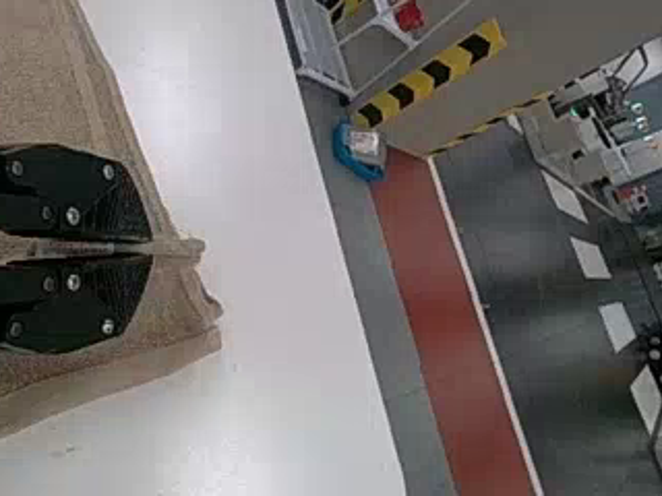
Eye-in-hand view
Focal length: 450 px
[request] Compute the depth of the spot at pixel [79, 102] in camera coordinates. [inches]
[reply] In camera coordinates, the spot at pixel [79, 102] has a depth of 10.7 inches.
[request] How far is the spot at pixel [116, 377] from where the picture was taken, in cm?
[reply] The spot at pixel [116, 377] sits 23.3 centimetres from the camera.
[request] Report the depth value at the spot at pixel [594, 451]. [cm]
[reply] Along the camera's viewing axis, the spot at pixel [594, 451] is 358.3 centimetres out.
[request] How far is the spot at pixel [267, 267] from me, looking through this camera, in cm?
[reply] The spot at pixel [267, 267] appears at a camera distance of 35.8 centimetres.
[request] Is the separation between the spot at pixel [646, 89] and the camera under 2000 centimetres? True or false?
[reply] True.
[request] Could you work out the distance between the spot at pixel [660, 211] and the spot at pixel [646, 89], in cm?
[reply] As the crow flies, the spot at pixel [660, 211] to the spot at pixel [646, 89] is 309.4 centimetres.
